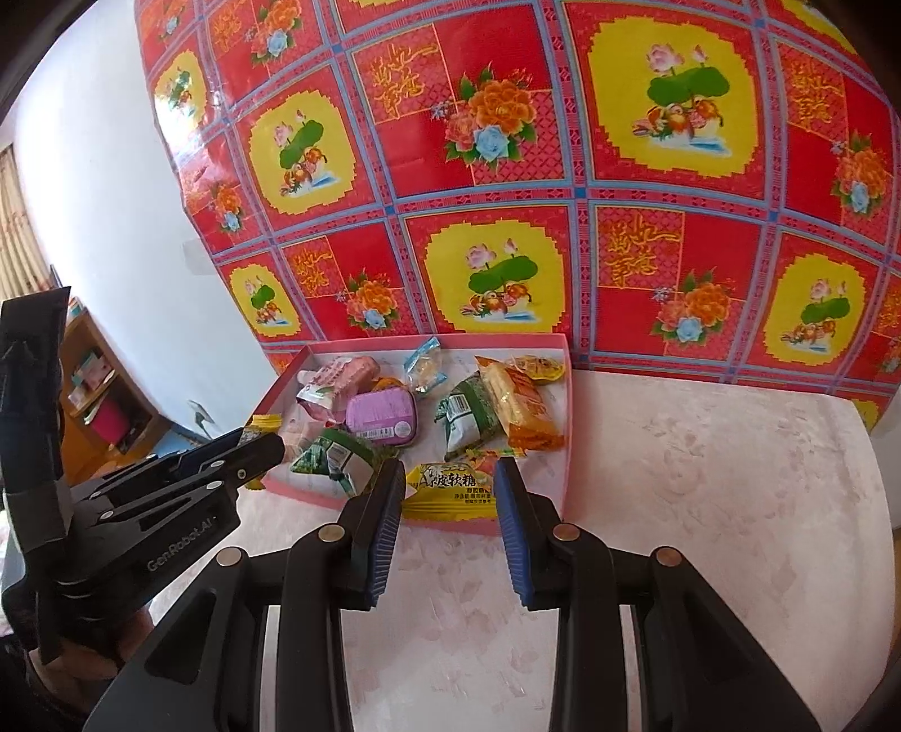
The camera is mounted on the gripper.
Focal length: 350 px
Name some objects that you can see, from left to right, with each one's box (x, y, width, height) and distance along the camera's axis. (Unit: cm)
pink box: [255, 333, 317, 201]; 22.5 cm
green snack packet: [290, 428, 95, 69]; 23.0 cm
pink snack packet: [297, 356, 83, 67]; 28.8 cm
pink snack packet: [346, 387, 71, 59]; 26.5 cm
clear plastic packet: [404, 336, 43, 62]; 30.2 cm
green snack packet: [435, 373, 67, 88]; 24.2 cm
orange snack packet: [476, 356, 89, 94]; 22.1 cm

